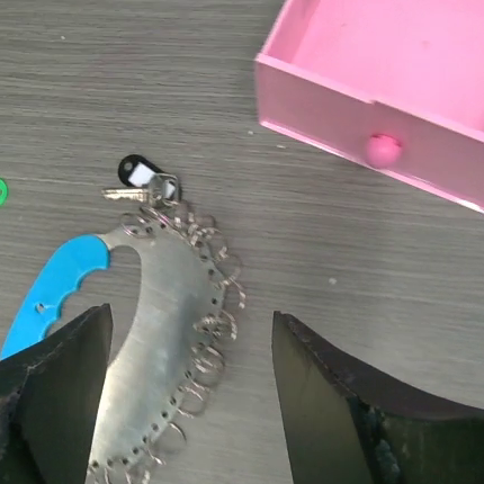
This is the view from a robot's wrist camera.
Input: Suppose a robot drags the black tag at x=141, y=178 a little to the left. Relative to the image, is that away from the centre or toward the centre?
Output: away from the centre
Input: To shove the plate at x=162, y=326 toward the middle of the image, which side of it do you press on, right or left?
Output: left
